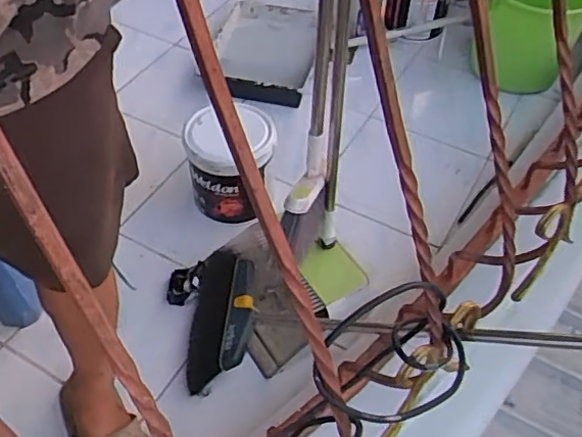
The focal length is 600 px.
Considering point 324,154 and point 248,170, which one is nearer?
point 248,170

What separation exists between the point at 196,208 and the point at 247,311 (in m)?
0.31

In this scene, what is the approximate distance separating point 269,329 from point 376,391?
30.2 cm

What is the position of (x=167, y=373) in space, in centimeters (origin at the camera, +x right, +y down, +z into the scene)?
(-22.6, 28.4, 109.4)

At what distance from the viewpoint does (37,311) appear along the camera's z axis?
3.529ft

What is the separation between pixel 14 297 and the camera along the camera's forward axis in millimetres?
1053

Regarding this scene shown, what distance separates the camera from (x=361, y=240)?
135.3cm

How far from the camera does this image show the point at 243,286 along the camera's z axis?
1099 mm

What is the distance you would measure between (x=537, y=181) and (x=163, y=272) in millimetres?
778

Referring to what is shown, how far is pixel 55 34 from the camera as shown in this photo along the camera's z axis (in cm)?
42.5

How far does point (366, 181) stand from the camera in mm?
1425

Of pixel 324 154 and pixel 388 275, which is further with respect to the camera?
pixel 388 275

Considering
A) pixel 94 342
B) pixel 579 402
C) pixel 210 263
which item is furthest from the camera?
pixel 579 402

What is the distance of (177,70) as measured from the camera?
166.1 cm

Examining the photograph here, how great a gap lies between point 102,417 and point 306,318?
0.60 meters

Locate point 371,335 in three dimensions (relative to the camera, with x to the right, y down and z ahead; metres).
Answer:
(0.126, 0.184, 0.937)

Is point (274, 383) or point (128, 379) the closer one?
point (128, 379)

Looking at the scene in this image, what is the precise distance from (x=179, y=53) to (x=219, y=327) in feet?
2.99

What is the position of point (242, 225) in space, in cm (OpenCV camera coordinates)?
(-9.7, 1.3, 119.3)

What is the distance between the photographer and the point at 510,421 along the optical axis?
2.27 meters

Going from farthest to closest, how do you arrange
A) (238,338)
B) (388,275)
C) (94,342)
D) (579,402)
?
1. (579,402)
2. (388,275)
3. (238,338)
4. (94,342)

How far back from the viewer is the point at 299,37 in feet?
5.22

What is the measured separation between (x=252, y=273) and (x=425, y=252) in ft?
1.99
